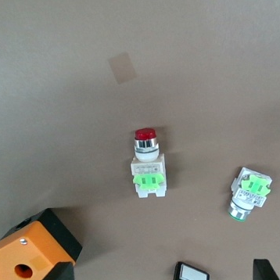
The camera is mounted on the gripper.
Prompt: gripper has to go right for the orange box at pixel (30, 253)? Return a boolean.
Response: False

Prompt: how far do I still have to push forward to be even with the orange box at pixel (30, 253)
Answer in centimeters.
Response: 17.8 cm

